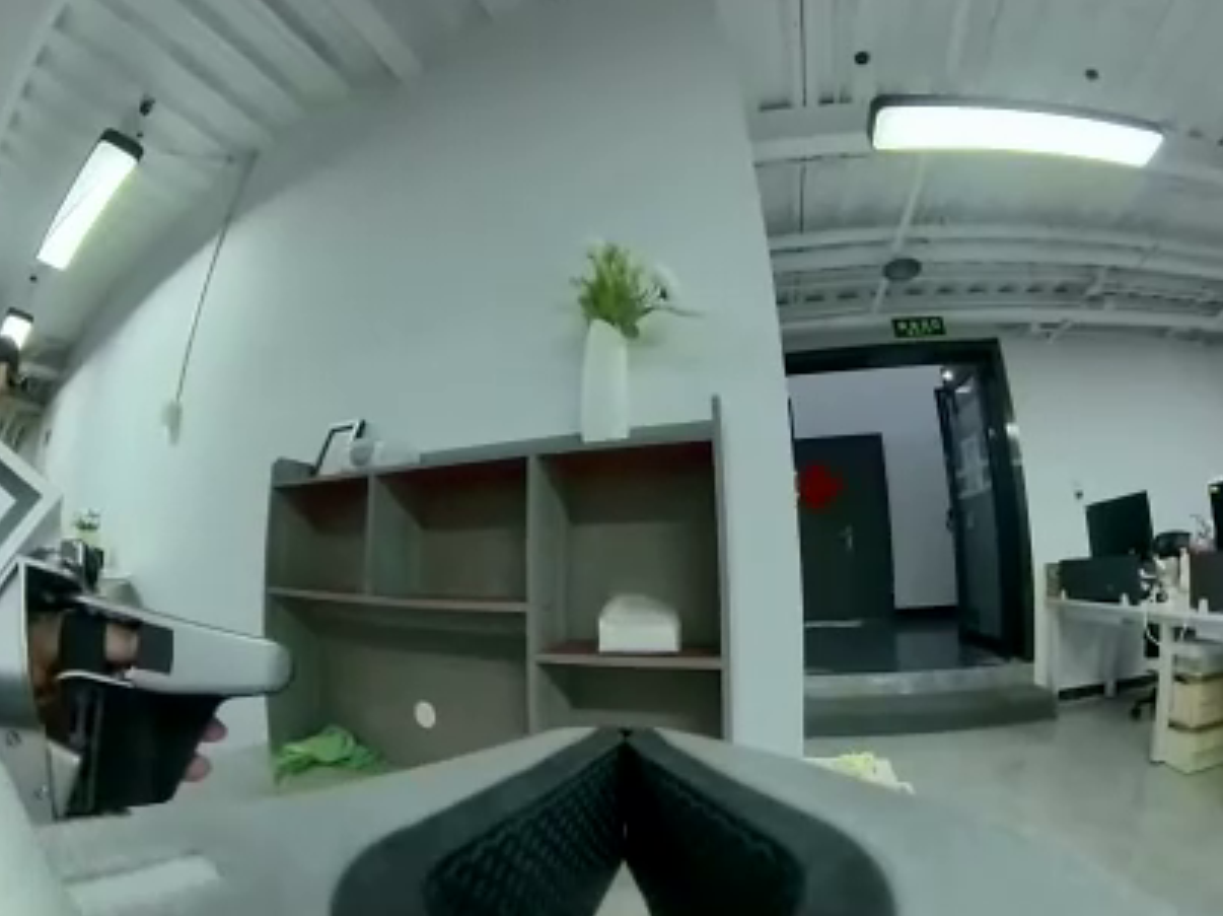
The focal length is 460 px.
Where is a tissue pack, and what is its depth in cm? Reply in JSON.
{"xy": [634, 622], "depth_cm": 55.6}
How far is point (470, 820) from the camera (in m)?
0.066
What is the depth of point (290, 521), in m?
0.814
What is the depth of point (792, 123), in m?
1.461
